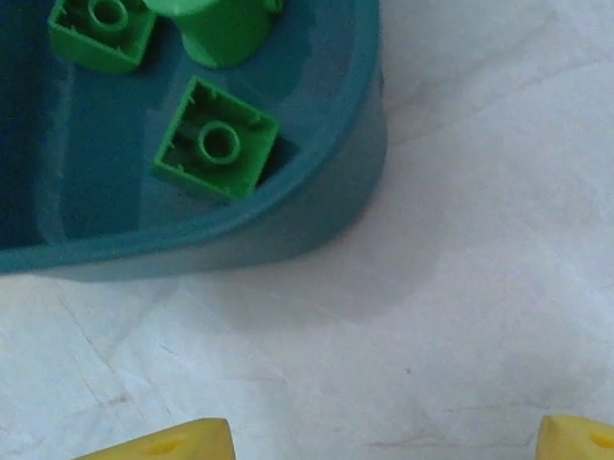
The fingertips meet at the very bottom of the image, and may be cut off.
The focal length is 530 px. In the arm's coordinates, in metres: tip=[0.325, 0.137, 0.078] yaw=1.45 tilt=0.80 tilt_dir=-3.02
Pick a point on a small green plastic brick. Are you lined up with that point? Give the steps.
Small green plastic brick: at (100, 23)
Spot straight below the gripper: (437, 432)
Offset right in the picture ≈ -0.121 m
Offset up in the picture ≈ 0.152 m
Picture right, in the arm's axes = (cos(yaw), sin(yaw)) = (cos(1.45), sin(1.45)) = (0.121, 0.993)
Picture up, in the arm's axes = (-sin(yaw), cos(yaw)) = (-0.993, 0.121)
Move = offset right × picture right + offset up × picture up = -0.121 × (0.121, 0.993) + 0.152 × (-0.993, 0.121) = (-0.166, -0.102) m
New position = tip + move = (0.325, 0.137) + (-0.166, -0.102) = (0.159, 0.035) m
Distance to move = √((-0.166)² + (-0.102)²) = 0.195 m
Lined up (within 0.02 m)? 0.195 ≥ 0.02, so no
